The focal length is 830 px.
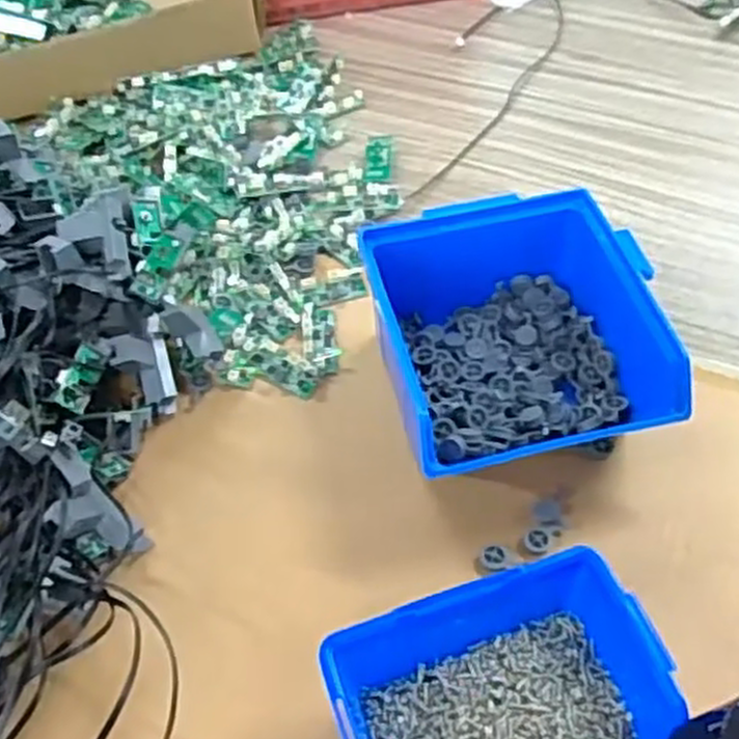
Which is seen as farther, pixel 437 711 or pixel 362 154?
pixel 362 154

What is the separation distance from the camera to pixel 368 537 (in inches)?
14.51

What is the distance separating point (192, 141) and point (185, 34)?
10.9 centimetres

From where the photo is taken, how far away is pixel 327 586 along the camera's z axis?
0.355 meters

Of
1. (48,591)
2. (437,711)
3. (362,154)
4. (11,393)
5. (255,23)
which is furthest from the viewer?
(255,23)

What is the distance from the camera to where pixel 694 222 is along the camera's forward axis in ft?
1.635

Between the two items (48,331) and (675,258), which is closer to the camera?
(48,331)

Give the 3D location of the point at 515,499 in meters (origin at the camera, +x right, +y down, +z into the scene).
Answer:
(0.066, 0.059, 0.369)

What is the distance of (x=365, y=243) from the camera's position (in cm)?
39.4

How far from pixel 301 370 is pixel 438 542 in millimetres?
116

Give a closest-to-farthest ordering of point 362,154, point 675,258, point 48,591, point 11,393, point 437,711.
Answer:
point 437,711, point 48,591, point 11,393, point 675,258, point 362,154

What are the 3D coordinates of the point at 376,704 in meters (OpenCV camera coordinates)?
(0.003, 0.126, 0.306)

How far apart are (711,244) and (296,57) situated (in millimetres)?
330

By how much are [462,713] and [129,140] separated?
0.429m

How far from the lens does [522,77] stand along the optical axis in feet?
1.989

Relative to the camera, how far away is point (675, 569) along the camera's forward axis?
344 mm

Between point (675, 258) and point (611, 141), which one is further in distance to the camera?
point (611, 141)

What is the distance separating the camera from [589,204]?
403mm

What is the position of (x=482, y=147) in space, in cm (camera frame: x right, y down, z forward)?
(7.5, -14.7, 55.6)

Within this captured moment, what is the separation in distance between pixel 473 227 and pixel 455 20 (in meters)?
0.329

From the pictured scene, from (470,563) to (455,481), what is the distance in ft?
0.133

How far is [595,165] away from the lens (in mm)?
539

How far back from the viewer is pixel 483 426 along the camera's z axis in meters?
0.377
